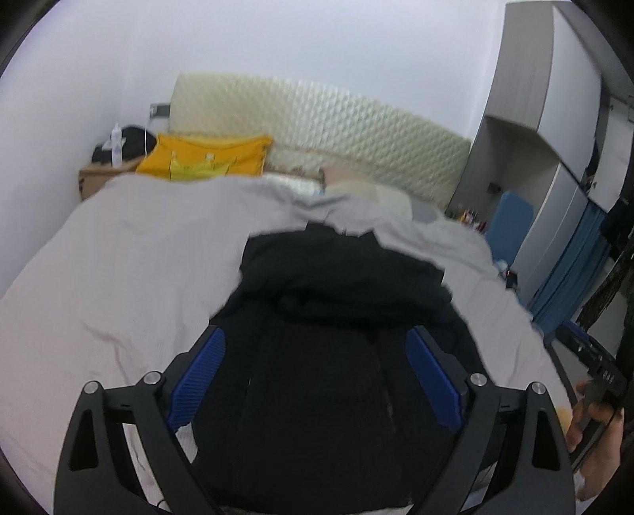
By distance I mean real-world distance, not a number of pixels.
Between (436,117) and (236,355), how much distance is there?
1512 mm

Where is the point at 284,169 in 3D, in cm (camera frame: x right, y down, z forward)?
(-15.5, -47.0, 119.0)

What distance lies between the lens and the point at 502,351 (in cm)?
48.5

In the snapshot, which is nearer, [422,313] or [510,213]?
[422,313]

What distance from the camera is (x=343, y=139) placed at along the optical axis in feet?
3.70

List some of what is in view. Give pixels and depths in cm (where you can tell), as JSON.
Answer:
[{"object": "grey wardrobe", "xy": [554, 98]}, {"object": "padded cream headboard", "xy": [337, 119], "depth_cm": 106.9}, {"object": "grey cover", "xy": [130, 269], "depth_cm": 43.5}, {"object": "large black garment", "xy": [337, 284], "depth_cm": 43.5}, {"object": "cluttered bedside stand", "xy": [102, 170]}, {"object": "yellow bag", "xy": [205, 156], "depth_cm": 94.9}]

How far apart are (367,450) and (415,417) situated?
9.3 cm

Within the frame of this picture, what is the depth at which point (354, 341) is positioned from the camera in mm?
389

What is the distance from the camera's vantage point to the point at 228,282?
0.49m

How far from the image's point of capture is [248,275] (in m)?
0.44

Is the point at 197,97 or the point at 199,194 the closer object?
the point at 199,194

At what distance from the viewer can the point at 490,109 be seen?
97.5 cm

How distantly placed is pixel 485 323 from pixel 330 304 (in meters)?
0.52

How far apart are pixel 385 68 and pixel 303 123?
562 millimetres

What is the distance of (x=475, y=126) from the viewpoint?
1.12m

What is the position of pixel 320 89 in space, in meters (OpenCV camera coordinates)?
(0.028, -0.834, 0.977)

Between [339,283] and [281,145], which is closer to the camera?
[339,283]

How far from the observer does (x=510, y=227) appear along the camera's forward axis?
1.01 meters
